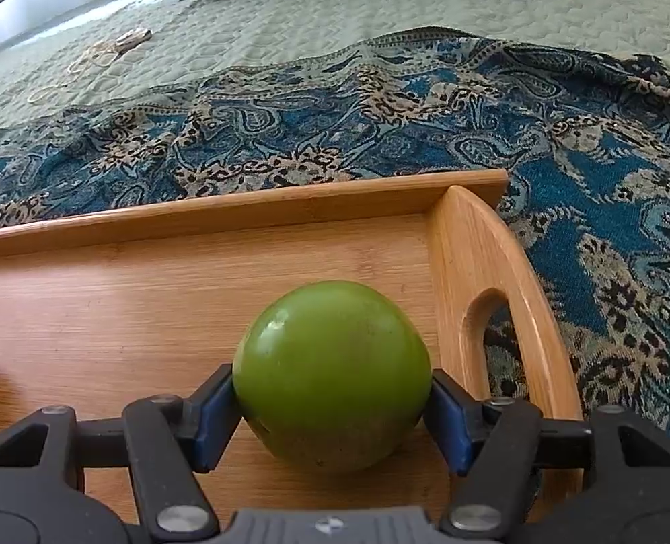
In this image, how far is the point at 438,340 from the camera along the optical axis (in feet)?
0.614

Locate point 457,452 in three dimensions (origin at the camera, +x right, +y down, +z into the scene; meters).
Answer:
(0.025, 0.037, 0.095)

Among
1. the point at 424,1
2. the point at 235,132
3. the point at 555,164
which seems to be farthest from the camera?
the point at 424,1

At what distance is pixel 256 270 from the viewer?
0.760 ft

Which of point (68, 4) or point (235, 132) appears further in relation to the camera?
point (68, 4)

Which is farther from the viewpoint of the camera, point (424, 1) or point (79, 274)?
point (424, 1)

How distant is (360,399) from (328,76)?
0.357 m

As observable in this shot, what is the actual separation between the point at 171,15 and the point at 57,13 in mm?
987

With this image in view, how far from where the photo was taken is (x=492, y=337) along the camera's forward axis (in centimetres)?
18.7

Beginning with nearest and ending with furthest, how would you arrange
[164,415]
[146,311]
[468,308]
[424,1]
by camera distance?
[164,415], [468,308], [146,311], [424,1]

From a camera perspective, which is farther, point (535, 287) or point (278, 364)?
point (535, 287)

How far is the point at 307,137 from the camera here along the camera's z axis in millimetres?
331

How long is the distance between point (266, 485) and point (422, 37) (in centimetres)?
40.9

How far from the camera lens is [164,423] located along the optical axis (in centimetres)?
8.6

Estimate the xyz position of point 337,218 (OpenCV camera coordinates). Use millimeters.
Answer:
(1, -26, 246)

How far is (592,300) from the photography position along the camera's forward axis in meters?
0.187

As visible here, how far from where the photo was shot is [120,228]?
0.260 m

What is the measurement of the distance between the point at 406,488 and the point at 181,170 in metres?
0.251

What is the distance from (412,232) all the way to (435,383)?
0.123 meters

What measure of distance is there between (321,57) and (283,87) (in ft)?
0.245

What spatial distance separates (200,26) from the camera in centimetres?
65.7

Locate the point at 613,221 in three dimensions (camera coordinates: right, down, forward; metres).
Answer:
(0.136, -0.024, 0.218)

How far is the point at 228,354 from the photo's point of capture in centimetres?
19.9
